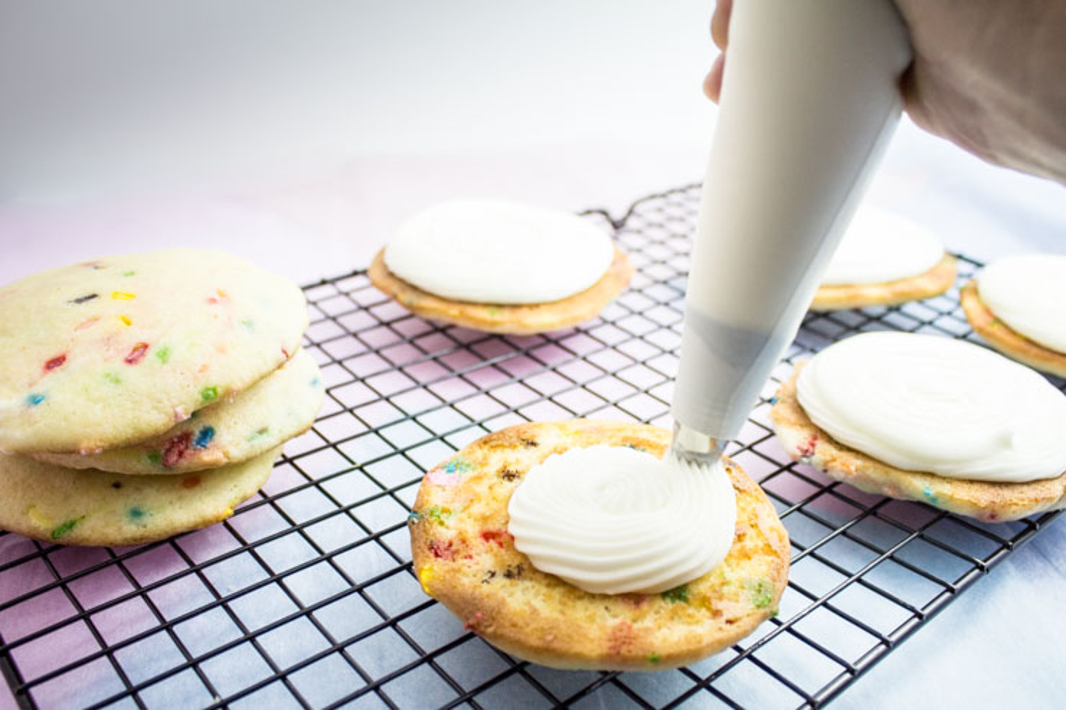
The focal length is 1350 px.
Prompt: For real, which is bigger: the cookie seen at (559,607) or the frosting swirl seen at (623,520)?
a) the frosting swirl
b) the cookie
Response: b

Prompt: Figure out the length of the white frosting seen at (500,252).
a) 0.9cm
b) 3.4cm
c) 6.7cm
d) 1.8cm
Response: c

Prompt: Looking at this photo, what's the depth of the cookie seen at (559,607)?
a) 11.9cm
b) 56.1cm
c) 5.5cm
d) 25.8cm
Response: d

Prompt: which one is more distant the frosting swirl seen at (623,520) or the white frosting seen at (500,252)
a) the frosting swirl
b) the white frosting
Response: b

